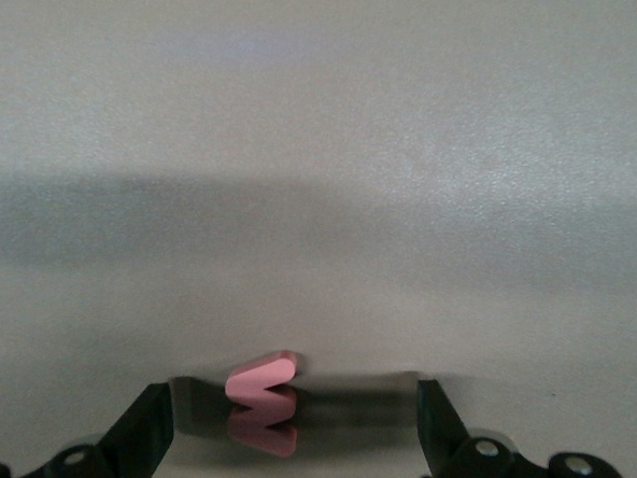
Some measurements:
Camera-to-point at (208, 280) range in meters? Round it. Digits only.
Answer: 0.15
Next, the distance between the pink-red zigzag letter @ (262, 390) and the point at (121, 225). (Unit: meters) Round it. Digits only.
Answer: 0.07
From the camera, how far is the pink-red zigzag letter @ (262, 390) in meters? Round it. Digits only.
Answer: 0.14
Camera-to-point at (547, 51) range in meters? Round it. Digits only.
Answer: 0.14
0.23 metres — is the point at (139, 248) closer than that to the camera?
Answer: yes
